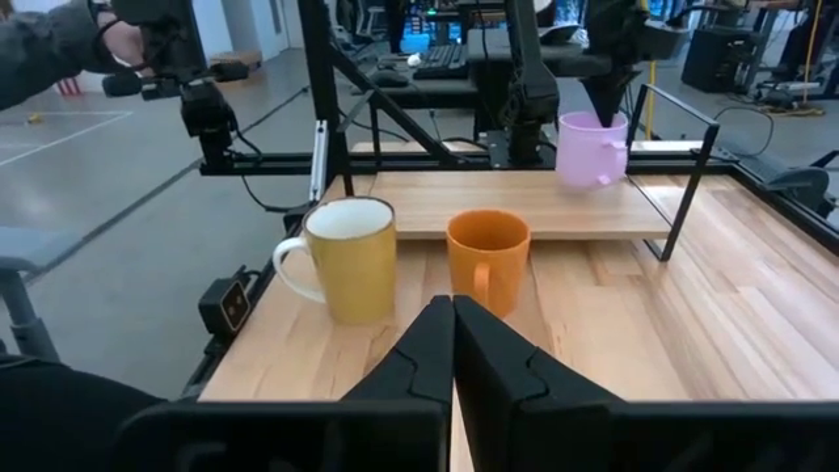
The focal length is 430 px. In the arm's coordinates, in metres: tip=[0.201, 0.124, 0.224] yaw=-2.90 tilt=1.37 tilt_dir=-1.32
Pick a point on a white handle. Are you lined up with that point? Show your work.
White handle: at (295, 243)
Going straight down, the gripper lands: below the image
Gap right in the image ~ -0.140 m
Gap up in the image ~ 0.282 m
Image right, in the arm's axes = (cos(yaw), sin(yaw)) = (cos(-2.90), sin(-2.90)) = (-0.971, -0.239)
Image up, in the arm's axes = (-sin(yaw), cos(yaw)) = (0.239, -0.971)
Move = gap right * image right + gap up * image up = -0.140 * (-0.971, -0.239) + 0.282 * (0.239, -0.971) = (0.203, -0.240) m
New position = tip + move = (0.201, 0.124) + (0.203, -0.240) = (0.404, -0.116) m
Distance to move = sqrt(0.203**2 + (-0.240)**2) = 0.314 m
Lined up (within 0.02 m)? 0.314 >= 0.02, so no
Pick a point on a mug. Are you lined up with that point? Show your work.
Mug: at (348, 240)
Going straight down, the gripper lands: below the image
Gap right in the image ~ -0.081 m
Gap up in the image ~ 0.263 m
Image right, in the arm's axes = (cos(yaw), sin(yaw)) = (cos(-2.90), sin(-2.90)) = (-0.971, -0.239)
Image up, in the arm's axes = (-sin(yaw), cos(yaw)) = (0.239, -0.971)
Move = gap right * image right + gap up * image up = -0.081 * (-0.971, -0.239) + 0.263 * (0.239, -0.971) = (0.142, -0.236) m
New position = tip + move = (0.201, 0.124) + (0.142, -0.236) = (0.343, -0.112) m
Distance to move = sqrt(0.142**2 + (-0.236)**2) = 0.275 m
Lined up (within 0.02 m)? 0.275 >= 0.02, so no
